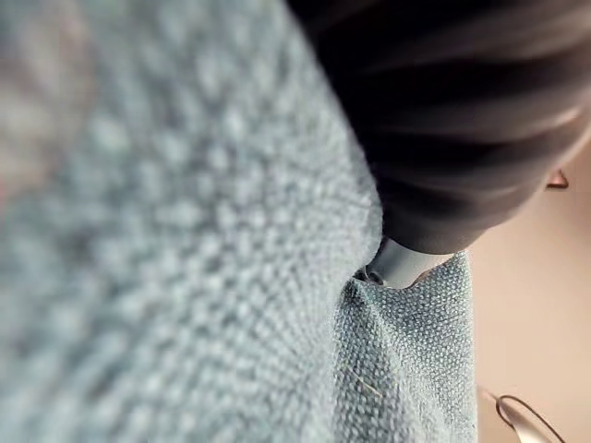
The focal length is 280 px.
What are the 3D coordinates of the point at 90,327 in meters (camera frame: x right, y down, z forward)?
(-0.037, 0.017, 0.048)

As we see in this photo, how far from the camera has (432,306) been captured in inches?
4.21

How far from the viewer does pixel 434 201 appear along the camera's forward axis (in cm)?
7.9

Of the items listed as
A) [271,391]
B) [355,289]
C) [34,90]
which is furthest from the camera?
[355,289]

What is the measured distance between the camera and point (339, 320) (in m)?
0.093

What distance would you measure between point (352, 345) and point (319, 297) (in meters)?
0.025

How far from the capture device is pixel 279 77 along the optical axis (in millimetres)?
54

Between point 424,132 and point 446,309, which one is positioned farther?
point 446,309

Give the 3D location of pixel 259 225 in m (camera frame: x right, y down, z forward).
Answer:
(-0.010, -0.001, 0.060)

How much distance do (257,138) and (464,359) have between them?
4.69 inches

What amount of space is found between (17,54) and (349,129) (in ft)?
0.211

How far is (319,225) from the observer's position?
7.4cm

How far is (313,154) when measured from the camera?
0.065 meters

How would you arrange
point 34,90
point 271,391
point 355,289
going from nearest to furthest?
1. point 34,90
2. point 271,391
3. point 355,289

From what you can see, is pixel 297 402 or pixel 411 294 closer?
pixel 297 402

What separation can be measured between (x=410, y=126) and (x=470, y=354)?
0.336 ft

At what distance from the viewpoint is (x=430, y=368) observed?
107mm

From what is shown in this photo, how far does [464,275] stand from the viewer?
0.335 ft

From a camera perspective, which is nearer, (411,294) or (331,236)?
(331,236)

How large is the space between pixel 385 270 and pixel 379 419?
0.047m

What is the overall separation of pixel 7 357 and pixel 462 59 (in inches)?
3.81

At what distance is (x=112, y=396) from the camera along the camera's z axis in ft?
0.157

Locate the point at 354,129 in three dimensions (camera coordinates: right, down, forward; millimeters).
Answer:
(13, -27, 75)
